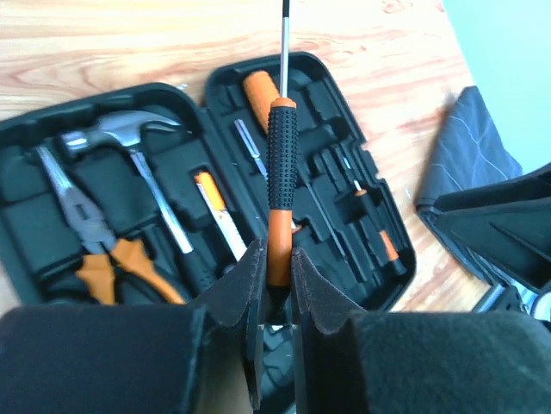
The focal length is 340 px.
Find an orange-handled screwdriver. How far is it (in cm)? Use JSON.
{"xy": [281, 118], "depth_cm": 13.6}
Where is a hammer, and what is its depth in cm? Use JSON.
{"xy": [115, 128], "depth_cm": 21.9}
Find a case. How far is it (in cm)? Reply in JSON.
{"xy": [40, 249], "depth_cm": 18.3}
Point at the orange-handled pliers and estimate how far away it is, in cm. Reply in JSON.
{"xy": [84, 217], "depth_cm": 20.2}
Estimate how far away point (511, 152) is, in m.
0.609
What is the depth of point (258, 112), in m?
0.287
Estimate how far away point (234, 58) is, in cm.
31.4
